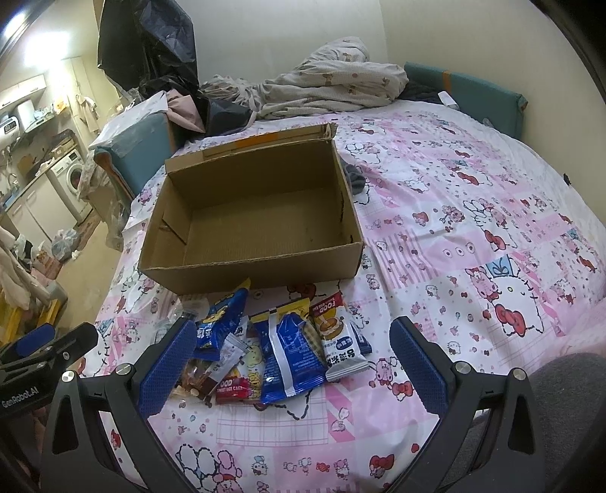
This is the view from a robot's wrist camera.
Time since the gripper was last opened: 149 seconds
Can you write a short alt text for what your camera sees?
An open, empty cardboard box and a pile of snack packets lie on a bed with a pink and white cartoon-print sheet.
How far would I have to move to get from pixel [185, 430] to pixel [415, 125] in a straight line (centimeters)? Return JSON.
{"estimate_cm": 96.3}
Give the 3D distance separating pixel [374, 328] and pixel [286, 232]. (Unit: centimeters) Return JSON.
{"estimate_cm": 19.6}
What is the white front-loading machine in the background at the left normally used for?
It is normally used for washing clothes.
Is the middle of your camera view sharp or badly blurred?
Fairly sharp
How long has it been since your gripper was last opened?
It has been 149 seconds since my gripper was last opened.
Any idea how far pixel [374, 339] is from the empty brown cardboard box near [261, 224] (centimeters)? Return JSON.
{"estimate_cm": 24.7}
